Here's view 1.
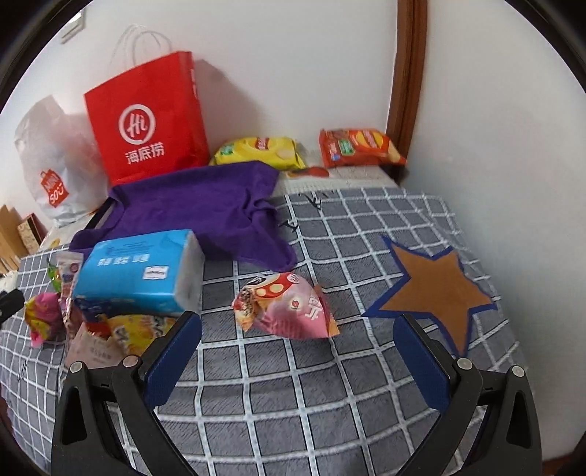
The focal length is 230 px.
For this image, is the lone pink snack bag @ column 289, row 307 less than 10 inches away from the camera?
yes
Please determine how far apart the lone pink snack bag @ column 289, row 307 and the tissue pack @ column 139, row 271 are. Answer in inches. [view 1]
5.8 inches
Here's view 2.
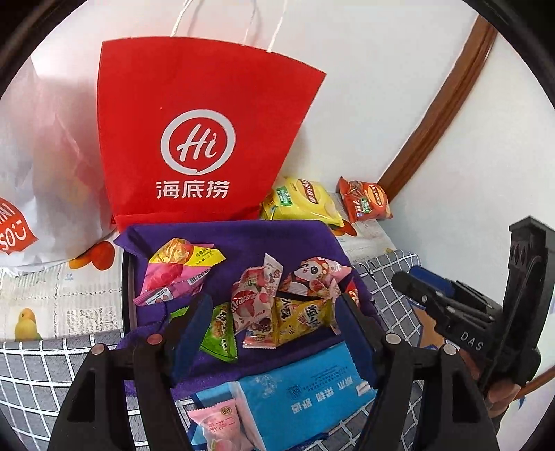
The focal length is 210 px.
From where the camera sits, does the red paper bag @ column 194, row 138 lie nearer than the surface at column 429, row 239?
yes
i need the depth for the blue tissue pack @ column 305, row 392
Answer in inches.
6.6 inches
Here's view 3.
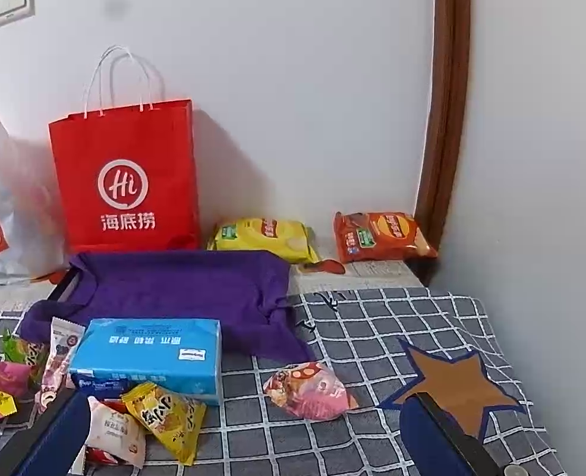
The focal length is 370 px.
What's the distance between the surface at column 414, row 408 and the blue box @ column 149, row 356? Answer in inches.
11.8 inches
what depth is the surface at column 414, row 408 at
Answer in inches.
3.7 inches
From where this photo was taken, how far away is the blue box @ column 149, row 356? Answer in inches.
12.9 inches
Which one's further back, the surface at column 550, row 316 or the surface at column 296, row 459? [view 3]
the surface at column 550, row 316
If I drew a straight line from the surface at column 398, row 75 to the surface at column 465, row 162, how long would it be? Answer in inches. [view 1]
10.5 inches
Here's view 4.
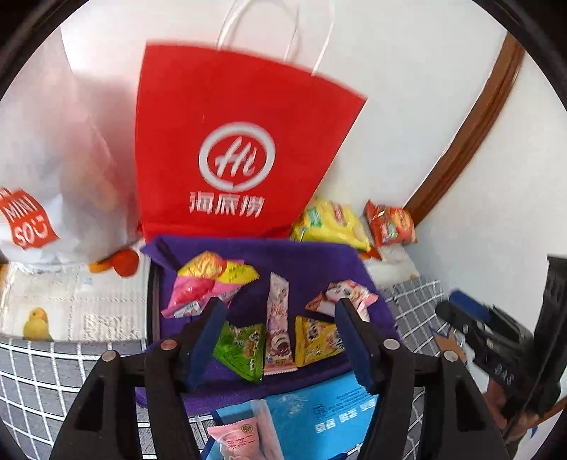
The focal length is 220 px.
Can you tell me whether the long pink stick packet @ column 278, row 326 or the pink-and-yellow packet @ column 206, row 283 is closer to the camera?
the pink-and-yellow packet
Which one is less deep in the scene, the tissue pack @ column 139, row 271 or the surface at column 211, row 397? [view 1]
the surface at column 211, row 397
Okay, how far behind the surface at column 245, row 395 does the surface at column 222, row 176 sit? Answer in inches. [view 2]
3.8 inches
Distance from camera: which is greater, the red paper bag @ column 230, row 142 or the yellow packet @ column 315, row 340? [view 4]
the yellow packet
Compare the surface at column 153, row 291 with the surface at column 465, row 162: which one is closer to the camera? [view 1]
the surface at column 153, row 291
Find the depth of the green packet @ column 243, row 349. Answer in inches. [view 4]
7.6 inches
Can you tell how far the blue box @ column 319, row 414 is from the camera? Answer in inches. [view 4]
6.3 inches
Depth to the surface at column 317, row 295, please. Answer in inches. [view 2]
10.6 inches
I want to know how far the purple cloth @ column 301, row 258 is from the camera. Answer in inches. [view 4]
13.9 inches
